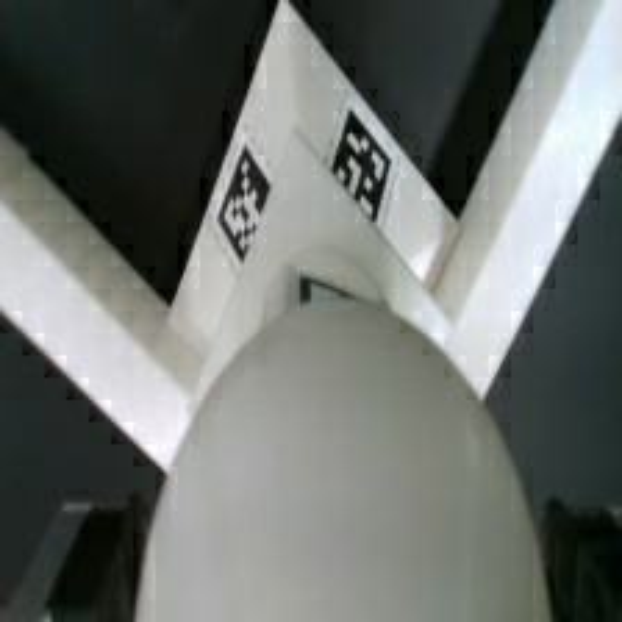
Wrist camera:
**Question:** Work out how far the spot at (23, 559) is from the camera's viewpoint.
**Answer:** 20.3 cm.

**Question:** How far away does the spot at (101, 209) sit from the point where this was shot?
**Answer:** 17.7 cm.

**Question:** Estimate how far from the lens the spot at (120, 481) is.
**Answer:** 19.9 cm.

**Question:** Find the depth of the spot at (209, 542).
**Answer:** 6.2 cm.

**Question:** From this vantage point, how far off is the spot at (601, 487)?
**Answer:** 21.3 cm.

**Question:** Estimate how far from the lens the spot at (478, 134) is.
**Answer:** 18.0 cm.

